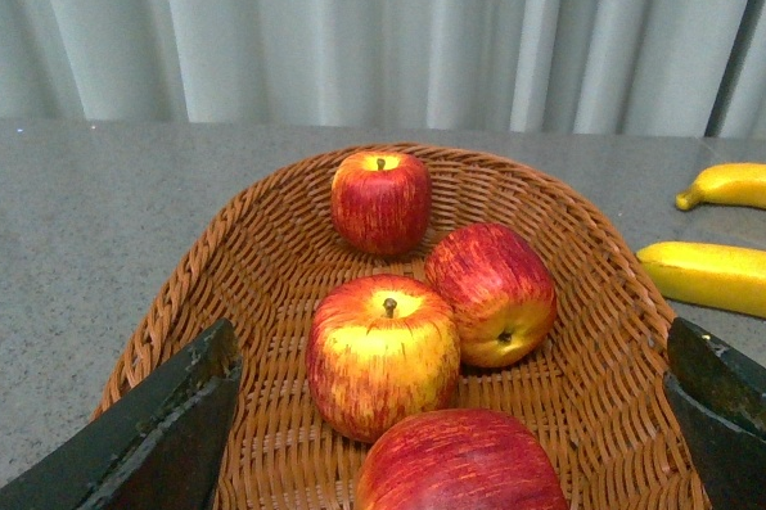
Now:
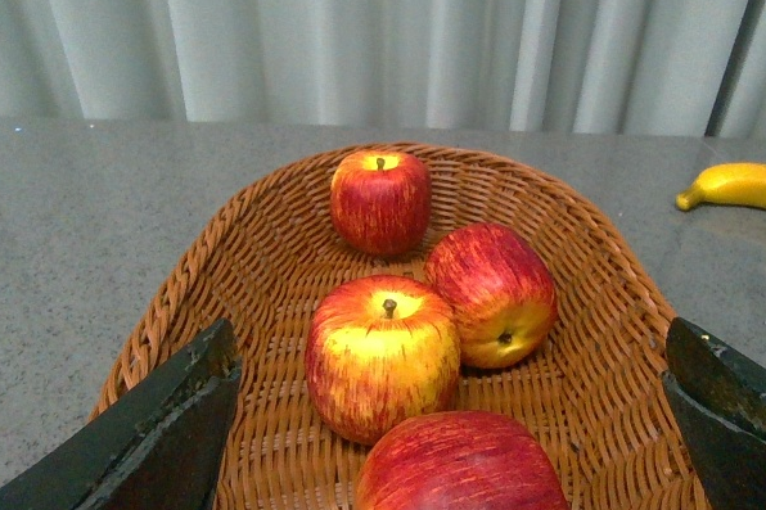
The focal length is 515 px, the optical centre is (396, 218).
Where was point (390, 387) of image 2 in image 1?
[390, 385]
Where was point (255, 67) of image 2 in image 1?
[256, 68]
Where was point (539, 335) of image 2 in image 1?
[538, 335]
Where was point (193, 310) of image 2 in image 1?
[195, 309]
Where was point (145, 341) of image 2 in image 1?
[148, 340]
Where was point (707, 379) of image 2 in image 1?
on the gripper
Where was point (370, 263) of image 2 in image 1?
[371, 263]
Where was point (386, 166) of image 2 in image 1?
[386, 166]
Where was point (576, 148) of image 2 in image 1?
[576, 148]
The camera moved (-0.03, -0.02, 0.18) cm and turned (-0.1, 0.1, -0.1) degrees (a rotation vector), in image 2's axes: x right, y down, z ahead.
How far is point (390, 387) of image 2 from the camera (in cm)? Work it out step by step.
In image 1: (390, 385)
Lens distortion: small
Without the rotation = (390, 385) rotated by (0.1, -0.1, 0.1) degrees = (389, 384)
Shift in y = 384 - 387 = -3 px, too small to triangulate
Depth by eye ≈ 20.3 cm
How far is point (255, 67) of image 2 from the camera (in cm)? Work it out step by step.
In image 1: (256, 68)
Lens distortion: small
Without the rotation = (256, 68) rotated by (0.1, -0.1, 0.1) degrees = (255, 67)
Shift in x = 255 - 255 = 0 px, too small to triangulate
Depth by eye ≈ 62.9 cm
